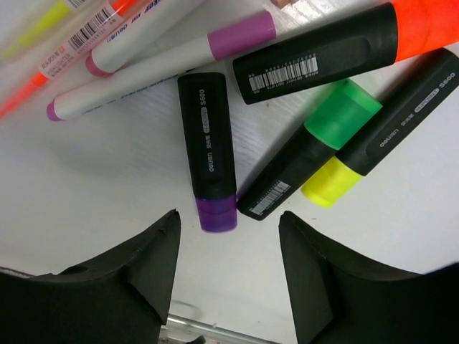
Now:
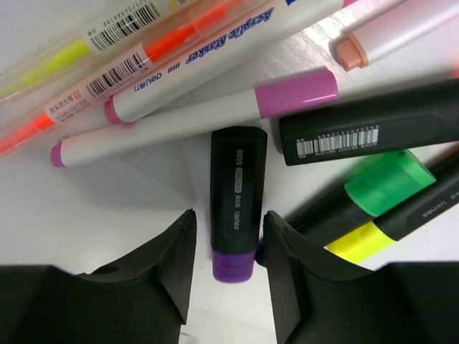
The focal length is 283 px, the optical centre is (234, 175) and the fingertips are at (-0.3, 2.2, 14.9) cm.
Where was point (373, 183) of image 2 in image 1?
[327, 115]
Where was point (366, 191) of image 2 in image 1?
[323, 124]
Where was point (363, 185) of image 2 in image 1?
[319, 119]
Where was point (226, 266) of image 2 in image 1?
[211, 213]
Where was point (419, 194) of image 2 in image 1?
[372, 123]
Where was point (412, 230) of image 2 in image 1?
[376, 163]
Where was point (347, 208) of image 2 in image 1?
[309, 143]
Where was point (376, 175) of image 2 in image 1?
[328, 107]
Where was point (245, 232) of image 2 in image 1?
[221, 174]
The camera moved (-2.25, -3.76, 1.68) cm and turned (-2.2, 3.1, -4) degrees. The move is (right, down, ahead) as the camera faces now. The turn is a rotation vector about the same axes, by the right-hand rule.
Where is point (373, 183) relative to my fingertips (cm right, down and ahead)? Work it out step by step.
In image 1: (327, 115)
Lens distortion: small
Corrected for the turn = (327, 115) rotated by (2.2, -3.1, 4) degrees = (315, 111)
Parallax in y = 111 - 183 = -72 px
Pixels from centre = 111 - 175 = -64 px
Depth = (focal length * move down - pixels from centre * move ahead) / parallax = (283 * (-3.76) - (-64) * 1.68) / (-72) = (-1064.08 - (-107.52)) / (-72) = -956.56 / (-72) = 13.3 cm
Right of the camera = (x - centre x) * depth / focal length = (373 - 234) * 13.3 / 283 = 6.5 cm
Down from the camera = (y - centre y) * depth / focal length = (183 - 175) * 13.3 / 283 = 0.4 cm
From the fingertips = (right, down, depth) - fingertips = (6.5, 0.4, 13.3) - (-0.3, 2.2, 14.9) = (6.8, -1.8, -1.6) cm
Is that point where the fingertips would close? no
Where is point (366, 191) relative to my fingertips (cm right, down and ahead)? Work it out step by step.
In image 1: (323, 124)
Lens distortion: small
Corrected for the turn = (323, 124) rotated by (2.2, -3.1, 4) degrees = (311, 119)
Parallax in y = 119 - 191 = -72 px
Pixels from centre = 119 - 175 = -56 px
Depth = (focal length * move down - pixels from centre * move ahead) / parallax = (283 * (-3.76) - (-56) * 1.68) / (-72) = (-1064.08 - (-94.08)) / (-72) = -970 / (-72) = 13.5 cm
Right of the camera = (x - centre x) * depth / focal length = (366 - 234) * 13.5 / 283 = 6.3 cm
Down from the camera = (y - centre y) * depth / focal length = (191 - 175) * 13.5 / 283 = 0.8 cm
From the fingertips = (right, down, depth) - fingertips = (6.3, 0.8, 13.5) - (-0.3, 2.2, 14.9) = (6.6, -1.4, -1.4) cm
Is that point where the fingertips would close? no
